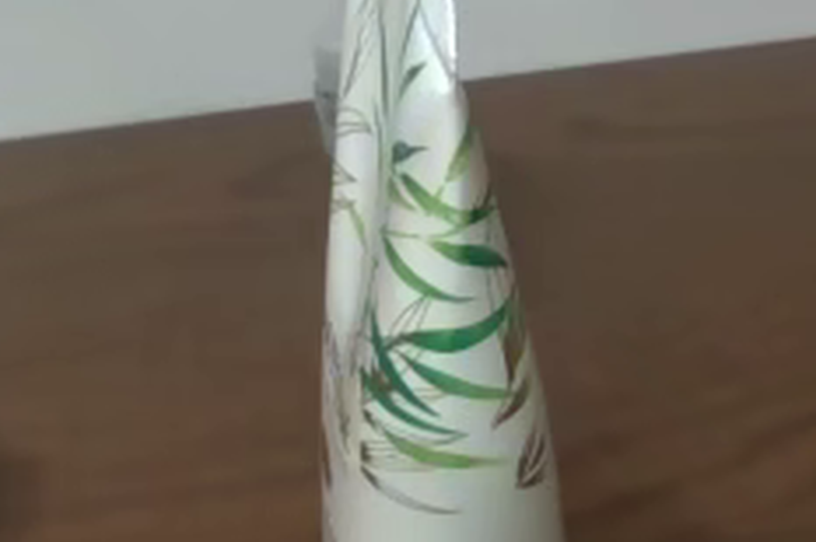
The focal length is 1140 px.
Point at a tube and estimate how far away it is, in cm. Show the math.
Location: (443, 428)
Edges: (321, 380), (534, 362)
Size in pixels = √((534 - 321)² + (380 - 362)²) = 214 px
Actual size ≈ 3.4 cm
Depth = focal length × actual size / size in pixels = 1140 × 3.4 / 214 = 18.1 cm
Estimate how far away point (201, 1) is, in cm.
57.1
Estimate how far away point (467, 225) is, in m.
0.156
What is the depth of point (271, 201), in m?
0.520
